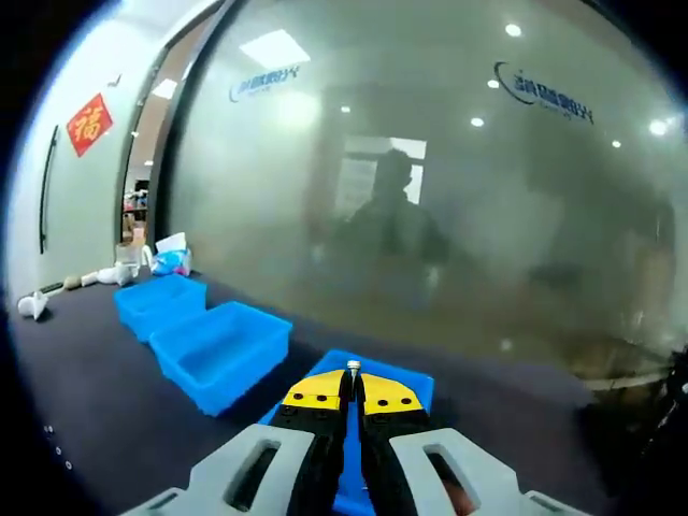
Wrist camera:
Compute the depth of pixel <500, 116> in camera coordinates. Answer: Approximately 10.5 inches
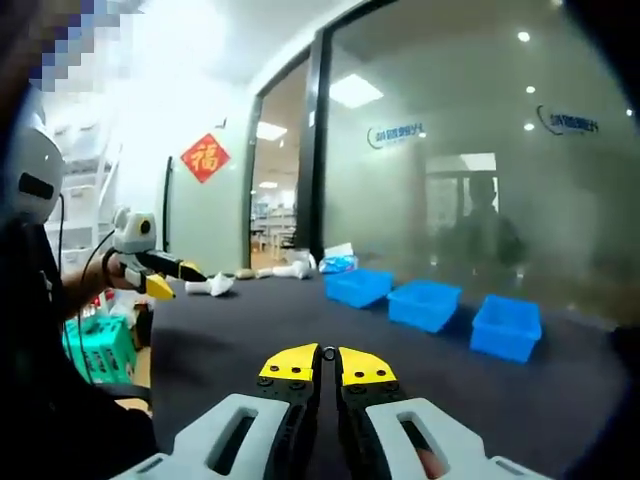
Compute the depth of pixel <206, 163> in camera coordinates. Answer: Approximately 56.6 inches
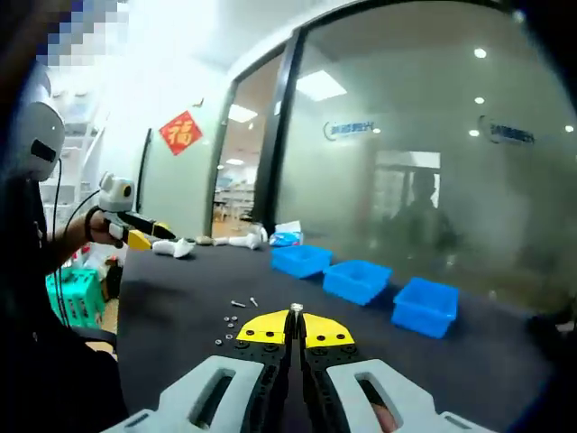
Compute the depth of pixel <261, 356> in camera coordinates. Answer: Approximately 2.4 inches
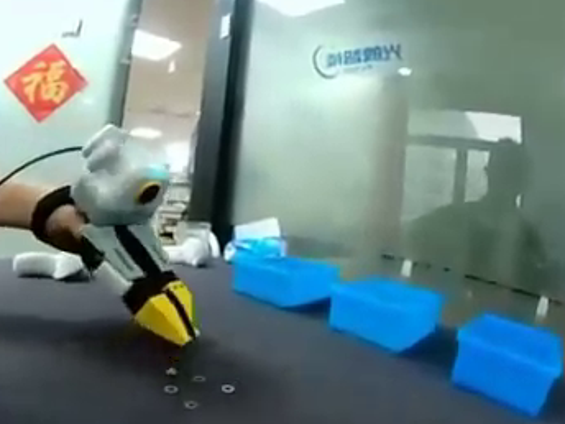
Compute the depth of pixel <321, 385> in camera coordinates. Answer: Approximately 10.4 inches
